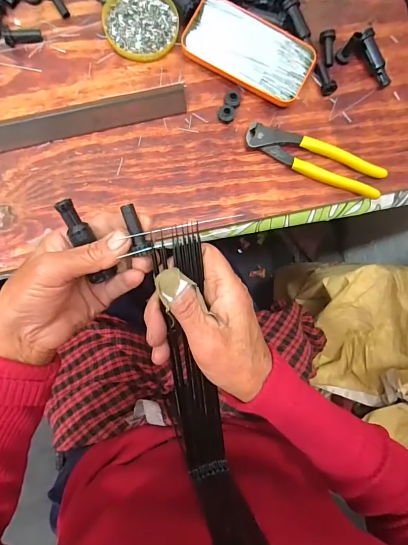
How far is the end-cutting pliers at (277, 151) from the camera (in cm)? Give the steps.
Edges: (245, 137), (379, 191)
Actual size across the view ~ 16.7 cm
Apparent size = sqrt((379 - 245)**2 + (191 - 137)**2) = 144 px
Focal length ~ 350 px
Distance from the camera = focal length * actual size / apparent size = 350 * 16.7 / 144 = 40.6 cm
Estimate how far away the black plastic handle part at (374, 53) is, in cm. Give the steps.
Edges: (364, 30), (386, 87)
Actual size across the view ~ 7.2 cm
Apparent size = sqrt((386 - 364)**2 + (87 - 30)**2) = 61 px
Distance from the camera = focal length * actual size / apparent size = 350 * 7.2 / 61 = 41.3 cm
